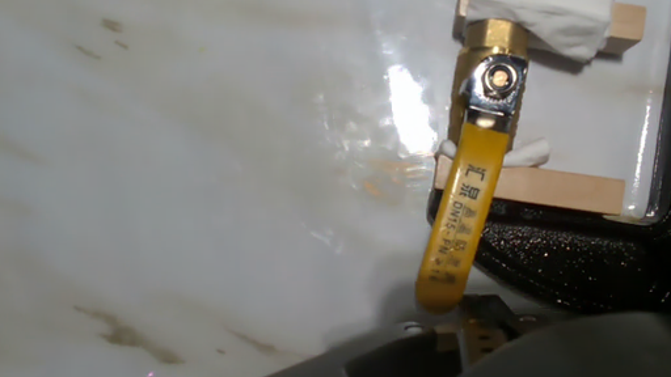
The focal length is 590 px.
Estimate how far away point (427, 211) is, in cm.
26.4
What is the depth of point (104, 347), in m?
0.274
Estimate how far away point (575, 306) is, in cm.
25.2
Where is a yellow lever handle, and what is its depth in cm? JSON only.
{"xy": [482, 143], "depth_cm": 21.1}
